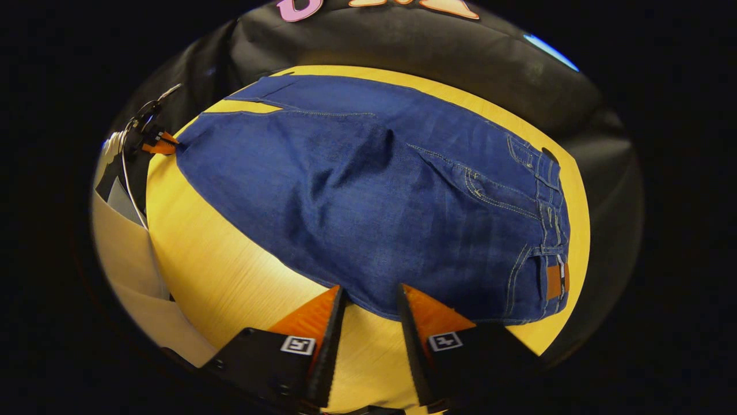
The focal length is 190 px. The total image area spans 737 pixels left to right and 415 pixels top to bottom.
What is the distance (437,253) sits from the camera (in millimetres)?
148

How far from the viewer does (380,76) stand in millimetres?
353

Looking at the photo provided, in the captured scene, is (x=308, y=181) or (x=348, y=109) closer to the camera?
(x=308, y=181)

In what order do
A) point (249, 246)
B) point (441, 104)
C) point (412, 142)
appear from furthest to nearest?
point (441, 104), point (412, 142), point (249, 246)

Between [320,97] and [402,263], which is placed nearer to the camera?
[402,263]

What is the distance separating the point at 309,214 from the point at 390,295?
0.107 metres

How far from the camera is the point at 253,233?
0.164 metres

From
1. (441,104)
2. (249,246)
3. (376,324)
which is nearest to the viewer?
(376,324)

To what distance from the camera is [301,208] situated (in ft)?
0.554

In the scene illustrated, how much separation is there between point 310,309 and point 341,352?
2.85 inches

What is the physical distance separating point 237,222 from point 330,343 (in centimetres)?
17.5

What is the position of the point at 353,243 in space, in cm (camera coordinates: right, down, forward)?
(-1.2, 3.0, 15.5)

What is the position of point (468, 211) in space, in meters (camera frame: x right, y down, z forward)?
(0.099, -0.001, 0.165)

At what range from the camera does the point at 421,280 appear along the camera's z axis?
0.452 feet

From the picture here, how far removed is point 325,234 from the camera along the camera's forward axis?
6.26 inches

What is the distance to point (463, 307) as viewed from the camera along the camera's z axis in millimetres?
122

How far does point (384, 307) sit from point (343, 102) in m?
0.325

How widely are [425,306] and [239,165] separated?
0.903 ft

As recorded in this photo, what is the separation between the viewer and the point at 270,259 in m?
0.156

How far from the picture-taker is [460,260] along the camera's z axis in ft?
0.469

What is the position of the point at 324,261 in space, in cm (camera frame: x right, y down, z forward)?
(-3.7, 4.7, 15.0)

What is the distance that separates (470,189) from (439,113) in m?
0.163

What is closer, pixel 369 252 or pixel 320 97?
pixel 369 252
